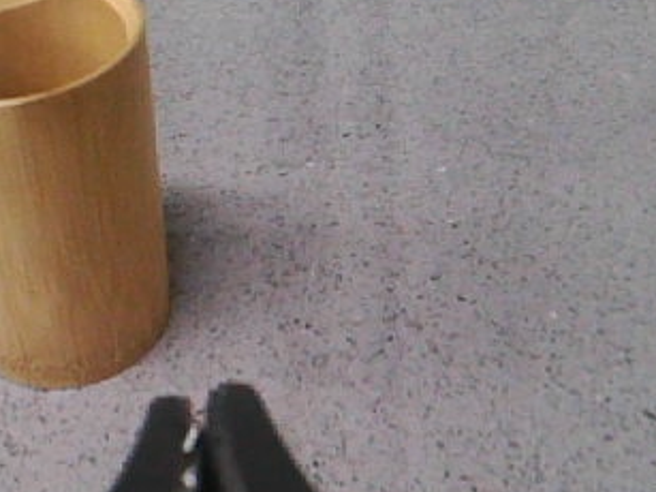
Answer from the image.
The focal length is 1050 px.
Report the depth value at the taller tan bamboo cylinder holder near 35,176. Report lengths in millimeters.
Answer:
307 millimetres
Work out how far the surface at 385,401 is from the camera's viewpoint. Report lengths in millimeters.
Answer:
381 millimetres
Depth-wise, the surface at 242,99 or the surface at 513,458: which comes first?
Answer:
the surface at 513,458
Can you tell how far the surface at 488,392 is from the camera in millimeters?
Answer:
387 millimetres
How far apart, point to point, are the surface at 385,401 and the taller tan bamboo cylinder holder near 35,176 in millimeters?
Answer:
150 millimetres
Is the surface at 35,251 or is the surface at 454,148 the farther one from the camera?
Answer:
the surface at 454,148
Guess how far the surface at 43,20 is from the lens. Report lengths in millimeters.
Answer:
353 millimetres
How distant is the surface at 488,392 from the surface at 454,148 in millimeters?
Answer:
141 millimetres
